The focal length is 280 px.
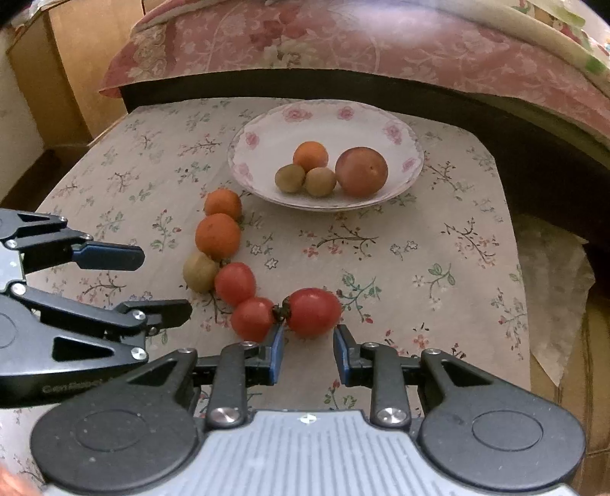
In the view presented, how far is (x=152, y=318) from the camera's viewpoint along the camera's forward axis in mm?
136

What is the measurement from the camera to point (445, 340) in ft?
0.567

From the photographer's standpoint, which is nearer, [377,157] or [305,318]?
[305,318]

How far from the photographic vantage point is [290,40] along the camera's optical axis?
290 millimetres

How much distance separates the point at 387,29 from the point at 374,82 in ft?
0.262

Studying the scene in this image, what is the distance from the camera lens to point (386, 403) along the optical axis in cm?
6.0

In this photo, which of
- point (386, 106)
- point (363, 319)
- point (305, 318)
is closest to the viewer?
point (305, 318)

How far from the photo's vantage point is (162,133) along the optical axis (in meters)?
0.341

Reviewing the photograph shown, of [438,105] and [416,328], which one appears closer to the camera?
[416,328]

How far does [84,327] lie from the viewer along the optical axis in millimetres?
94

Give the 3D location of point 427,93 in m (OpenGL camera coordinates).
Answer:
(0.155, 0.220, -0.292)

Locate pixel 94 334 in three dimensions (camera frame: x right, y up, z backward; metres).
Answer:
(-0.095, -0.031, -0.099)

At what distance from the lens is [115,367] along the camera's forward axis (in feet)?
0.281

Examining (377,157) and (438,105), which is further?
(438,105)

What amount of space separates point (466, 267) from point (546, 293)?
0.420m

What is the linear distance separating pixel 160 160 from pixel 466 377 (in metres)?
0.366

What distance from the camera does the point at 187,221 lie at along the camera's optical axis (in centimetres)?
24.5

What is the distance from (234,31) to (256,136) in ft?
0.669

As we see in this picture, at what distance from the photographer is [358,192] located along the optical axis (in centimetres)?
22.1

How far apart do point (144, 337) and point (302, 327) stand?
9.0cm

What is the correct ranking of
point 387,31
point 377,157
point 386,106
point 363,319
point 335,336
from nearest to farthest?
point 335,336, point 363,319, point 377,157, point 387,31, point 386,106

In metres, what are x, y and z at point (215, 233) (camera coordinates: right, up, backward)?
(-0.067, 0.023, -0.202)

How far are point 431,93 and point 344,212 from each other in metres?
0.221
